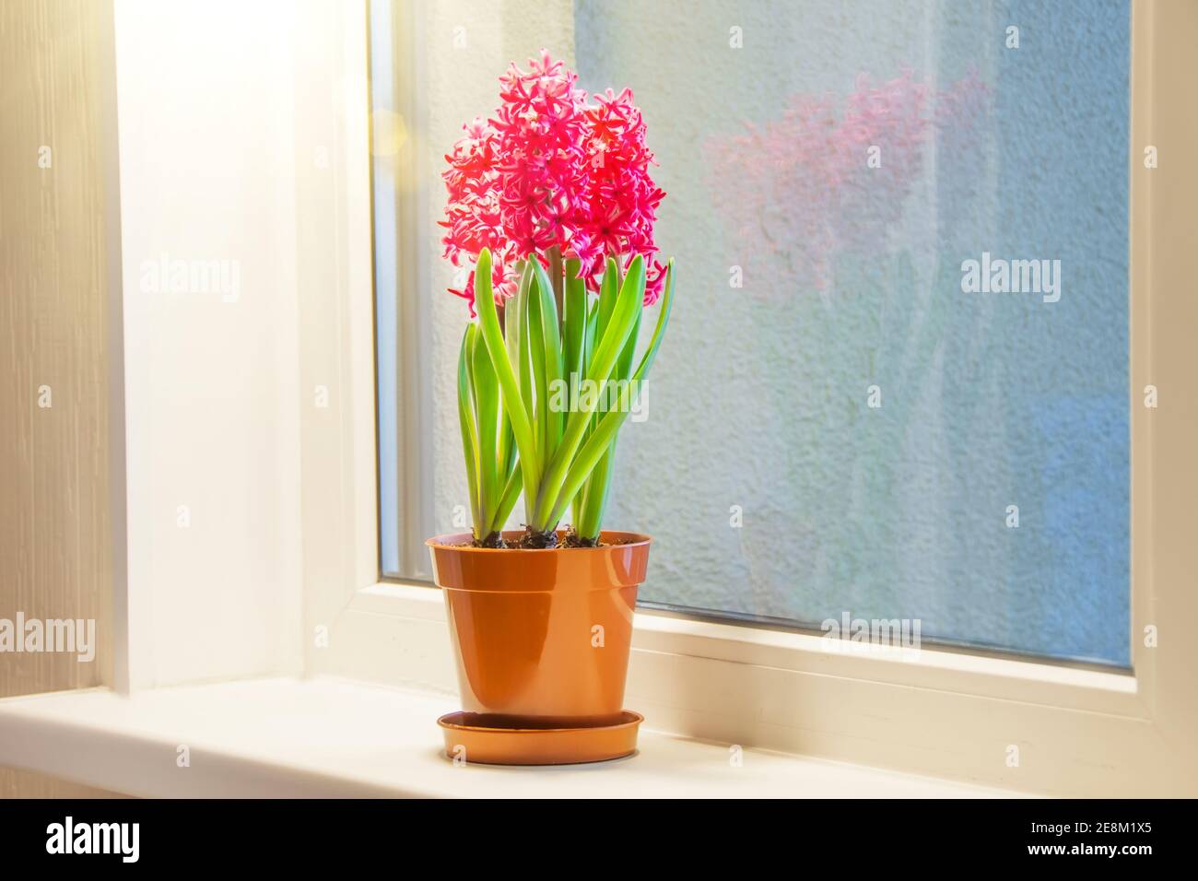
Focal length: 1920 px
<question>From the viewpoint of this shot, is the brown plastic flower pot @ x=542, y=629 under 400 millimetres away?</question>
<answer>no</answer>
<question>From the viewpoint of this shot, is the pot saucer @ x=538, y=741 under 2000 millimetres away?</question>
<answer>yes</answer>
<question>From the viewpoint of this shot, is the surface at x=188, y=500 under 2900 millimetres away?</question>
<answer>yes</answer>
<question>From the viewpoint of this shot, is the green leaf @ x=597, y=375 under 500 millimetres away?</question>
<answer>no</answer>
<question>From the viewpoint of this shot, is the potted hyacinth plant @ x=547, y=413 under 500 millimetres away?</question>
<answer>no</answer>
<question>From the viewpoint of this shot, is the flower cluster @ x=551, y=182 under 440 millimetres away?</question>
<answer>no</answer>
